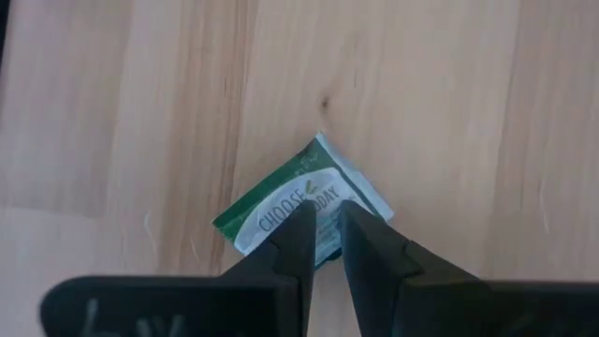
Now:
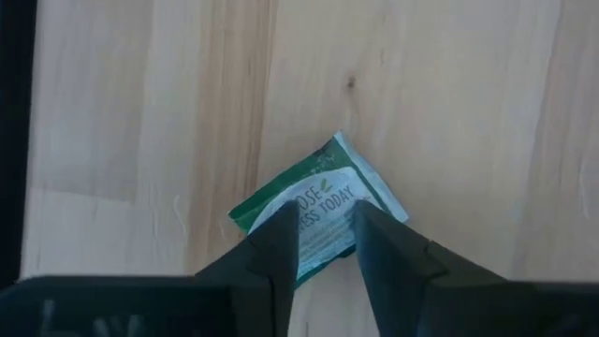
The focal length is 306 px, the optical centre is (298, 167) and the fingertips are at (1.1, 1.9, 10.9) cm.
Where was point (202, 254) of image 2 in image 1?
[173, 271]
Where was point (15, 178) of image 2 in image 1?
out of view
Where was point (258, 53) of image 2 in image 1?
[235, 70]
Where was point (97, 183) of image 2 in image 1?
[62, 199]
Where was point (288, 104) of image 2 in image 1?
[265, 118]
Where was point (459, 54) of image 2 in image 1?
[428, 74]
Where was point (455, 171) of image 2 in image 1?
[427, 179]
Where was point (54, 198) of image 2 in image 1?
[13, 215]
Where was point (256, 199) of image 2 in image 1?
[240, 206]
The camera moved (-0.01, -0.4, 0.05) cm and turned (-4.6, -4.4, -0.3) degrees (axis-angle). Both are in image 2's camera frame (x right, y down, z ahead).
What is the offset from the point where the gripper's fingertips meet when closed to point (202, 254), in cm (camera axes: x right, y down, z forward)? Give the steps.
Match in image 1: (173, 271)
Lens distortion: small, but the parallax is too slight for a reliable depth
Estimated depth ≈ 10.5 cm
Right of the camera = (x − centre x) × depth / focal length = (202 − 298) × 10.5 / 306 = -3.3 cm
Down from the camera = (y − centre y) × depth / focal length = (254 − 167) × 10.5 / 306 = 3.0 cm
From the fingertips = (right, down, depth) − fingertips = (-3.3, 3.0, 10.5) − (1.1, 1.9, 10.9) = (-4.4, 1.1, -0.4) cm
Between the fingers? maybe
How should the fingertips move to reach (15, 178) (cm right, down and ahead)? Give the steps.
Match in image 1: out of view, so can't triangulate
Estimated depth ≈ 10.8 cm
Right of the camera = (x − centre x) × depth / focal length = (15 − 298) × 10.8 / 306 = -10.0 cm
Down from the camera = (y − centre y) × depth / focal length = (178 − 167) × 10.8 / 306 = 0.4 cm
From the fingertips = (right, down, depth) − fingertips = (-10.0, 0.4, 10.8) − (1.1, 1.9, 10.9) = (-11.1, -1.5, -0.1) cm
Between the fingers? no
